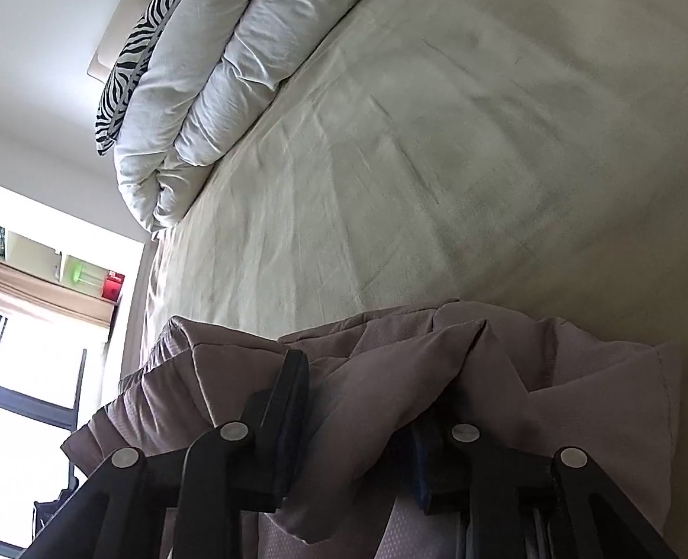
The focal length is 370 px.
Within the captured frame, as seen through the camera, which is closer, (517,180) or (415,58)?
(517,180)

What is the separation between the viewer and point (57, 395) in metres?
1.661

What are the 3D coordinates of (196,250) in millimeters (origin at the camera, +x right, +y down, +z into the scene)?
(-251, -49, 586)

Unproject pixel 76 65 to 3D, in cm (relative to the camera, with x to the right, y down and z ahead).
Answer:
(-126.2, -98.8, 114.7)

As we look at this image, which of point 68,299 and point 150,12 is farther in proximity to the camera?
point 68,299

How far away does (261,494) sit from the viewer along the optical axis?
68mm

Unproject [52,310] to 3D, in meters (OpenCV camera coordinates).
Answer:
(-1.762, 0.200, 1.695)

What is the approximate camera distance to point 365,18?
15.78 inches

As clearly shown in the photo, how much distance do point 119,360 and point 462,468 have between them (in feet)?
5.482

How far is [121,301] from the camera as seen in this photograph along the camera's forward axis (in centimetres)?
188.3

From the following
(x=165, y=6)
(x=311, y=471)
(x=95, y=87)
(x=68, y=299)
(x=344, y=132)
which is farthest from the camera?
(x=68, y=299)

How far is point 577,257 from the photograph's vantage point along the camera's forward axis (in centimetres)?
13.5

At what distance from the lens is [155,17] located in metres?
0.471

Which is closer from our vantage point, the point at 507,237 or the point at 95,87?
the point at 507,237

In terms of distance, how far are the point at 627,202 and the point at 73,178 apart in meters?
2.158

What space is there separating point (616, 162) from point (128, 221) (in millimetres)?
2006

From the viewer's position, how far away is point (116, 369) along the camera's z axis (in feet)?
4.538

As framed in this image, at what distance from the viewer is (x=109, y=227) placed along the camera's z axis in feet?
5.173

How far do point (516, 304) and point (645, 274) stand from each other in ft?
0.202

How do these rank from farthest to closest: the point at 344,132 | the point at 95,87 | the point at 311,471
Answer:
the point at 95,87 > the point at 344,132 > the point at 311,471

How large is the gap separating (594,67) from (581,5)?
0.063 m

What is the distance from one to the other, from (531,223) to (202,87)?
2.035 feet

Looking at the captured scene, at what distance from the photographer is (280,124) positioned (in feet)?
1.593
